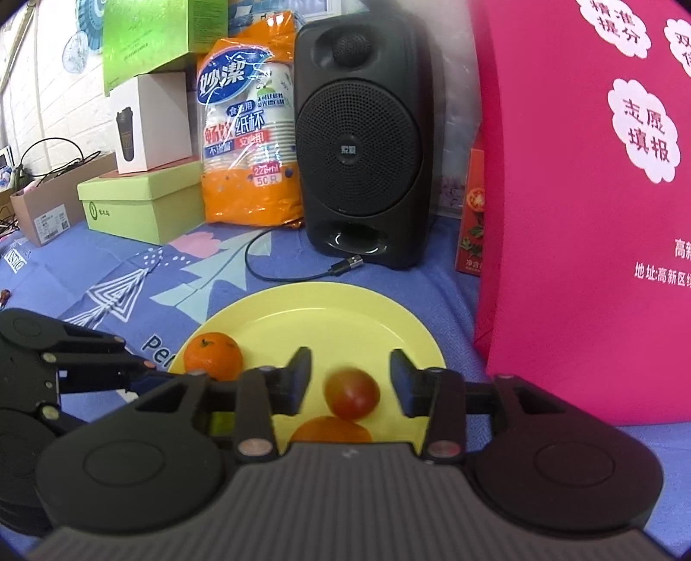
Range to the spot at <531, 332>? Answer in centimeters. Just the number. 14.0
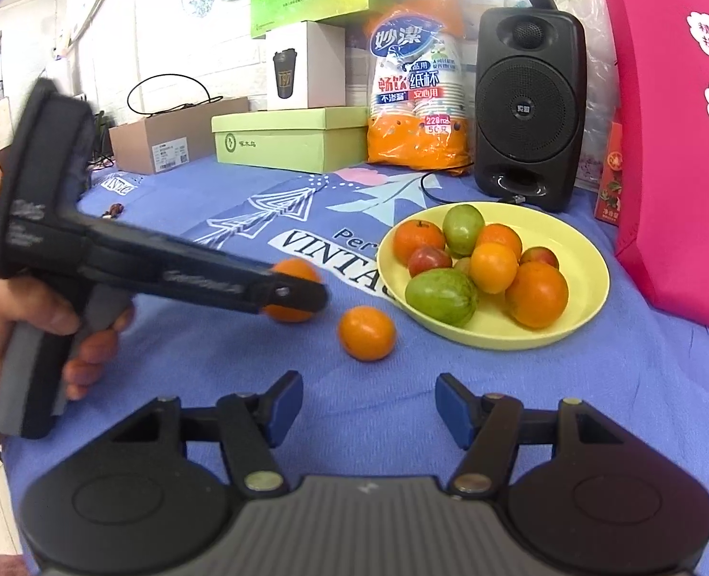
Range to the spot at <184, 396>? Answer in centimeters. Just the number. 18.6
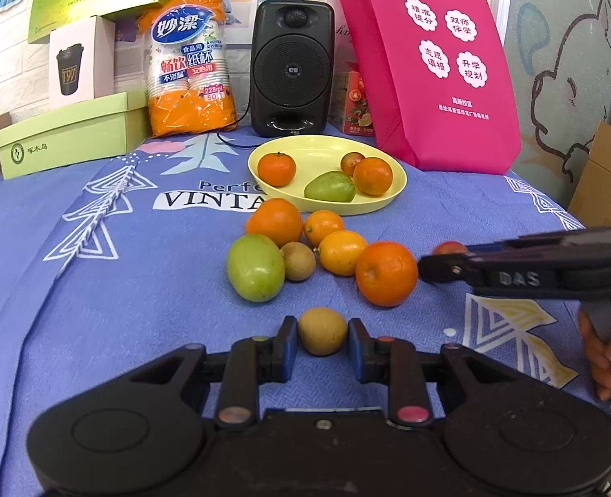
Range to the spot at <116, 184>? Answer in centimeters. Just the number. 30.9
